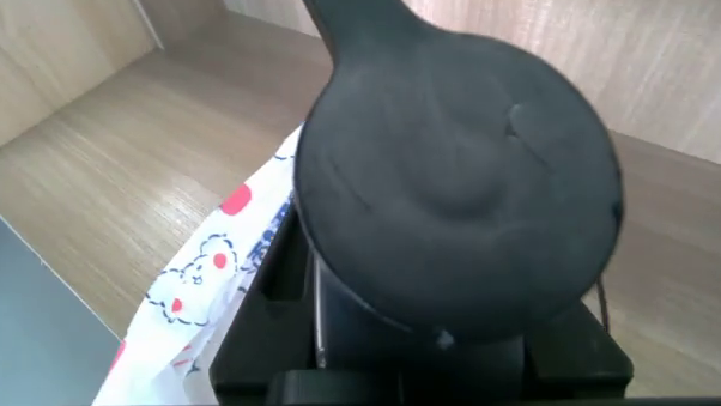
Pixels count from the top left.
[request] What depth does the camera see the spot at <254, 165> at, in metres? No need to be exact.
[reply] 0.48 m
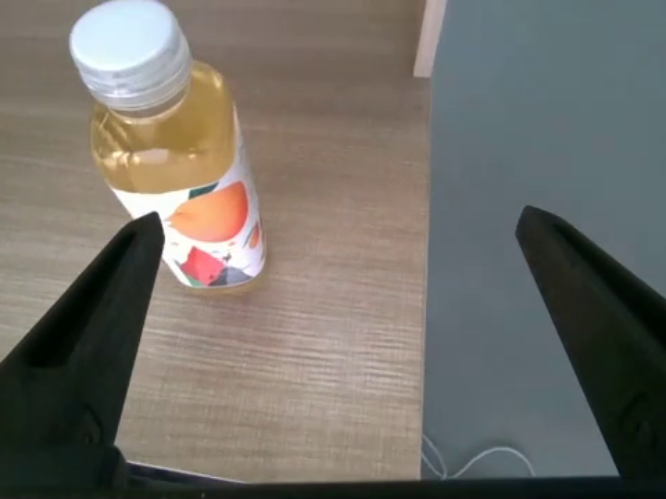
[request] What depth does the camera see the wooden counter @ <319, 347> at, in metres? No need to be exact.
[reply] 0.28 m
